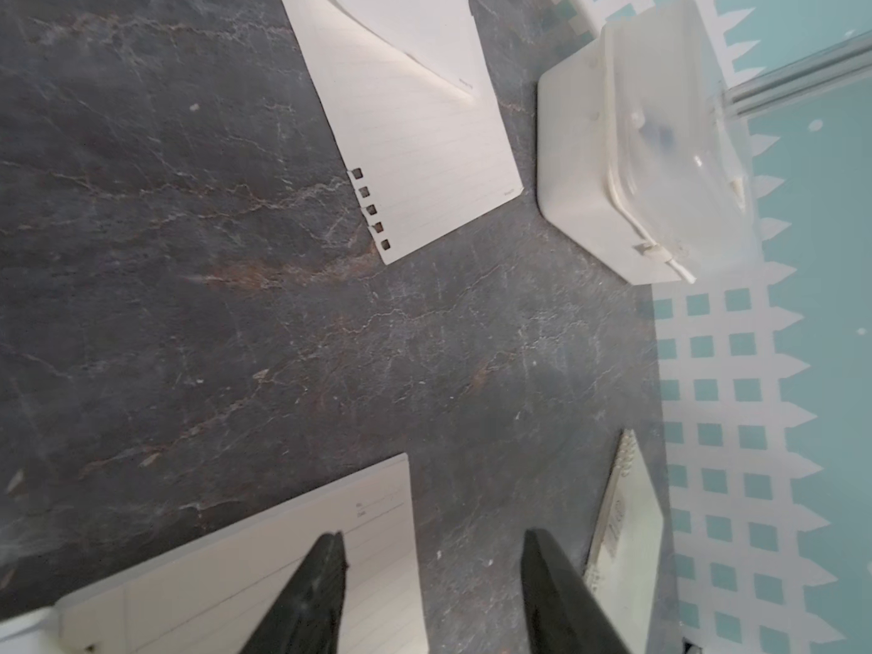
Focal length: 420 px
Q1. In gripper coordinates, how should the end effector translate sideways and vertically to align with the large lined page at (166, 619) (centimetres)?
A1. 9.0 centimetres left, 6.3 centimetres down

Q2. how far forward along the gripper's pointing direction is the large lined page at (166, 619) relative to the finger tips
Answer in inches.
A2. 0.9 inches

